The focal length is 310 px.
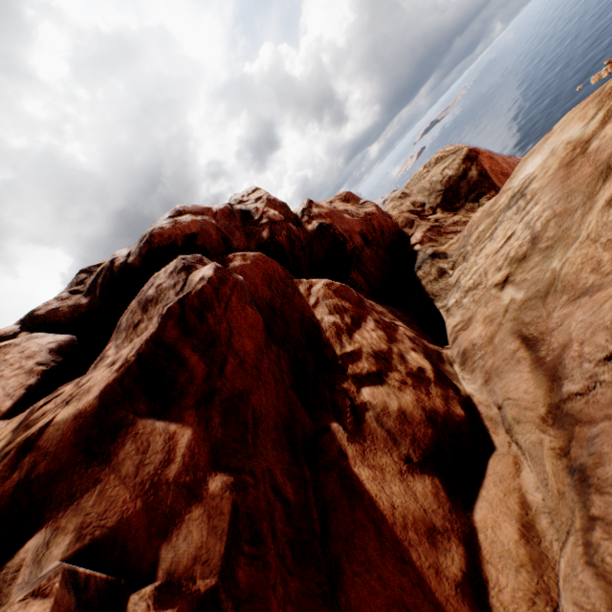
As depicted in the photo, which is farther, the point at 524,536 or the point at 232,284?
the point at 232,284

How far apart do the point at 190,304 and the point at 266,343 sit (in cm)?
218

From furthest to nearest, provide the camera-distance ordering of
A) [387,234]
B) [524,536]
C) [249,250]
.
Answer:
[387,234]
[249,250]
[524,536]

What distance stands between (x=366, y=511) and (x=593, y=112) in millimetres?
11433

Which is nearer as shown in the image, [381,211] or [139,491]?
[139,491]

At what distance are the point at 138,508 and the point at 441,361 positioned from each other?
28.9ft

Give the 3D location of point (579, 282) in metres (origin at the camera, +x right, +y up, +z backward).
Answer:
(5.74, 0.49, -6.44)

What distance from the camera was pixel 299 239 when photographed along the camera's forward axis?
49.0ft

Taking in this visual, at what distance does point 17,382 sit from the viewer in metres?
6.69

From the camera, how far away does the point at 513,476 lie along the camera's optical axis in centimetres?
603

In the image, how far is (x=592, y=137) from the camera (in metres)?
7.80

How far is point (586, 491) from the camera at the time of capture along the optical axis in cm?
443

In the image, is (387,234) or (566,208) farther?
(387,234)

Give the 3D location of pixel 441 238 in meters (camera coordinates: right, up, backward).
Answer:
(7.59, 3.78, -17.17)

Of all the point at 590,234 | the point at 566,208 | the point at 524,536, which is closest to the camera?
the point at 524,536

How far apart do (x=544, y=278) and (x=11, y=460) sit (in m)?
10.8

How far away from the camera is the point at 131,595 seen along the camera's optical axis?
133 inches

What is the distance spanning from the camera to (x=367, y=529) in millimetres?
5246

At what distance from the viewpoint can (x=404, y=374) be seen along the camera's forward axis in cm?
823

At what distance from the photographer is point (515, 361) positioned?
24.6 ft

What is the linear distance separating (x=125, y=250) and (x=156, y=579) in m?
10.6

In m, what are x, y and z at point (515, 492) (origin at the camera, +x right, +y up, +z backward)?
(3.96, -3.53, -5.78)

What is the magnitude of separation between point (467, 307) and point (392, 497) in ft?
24.3
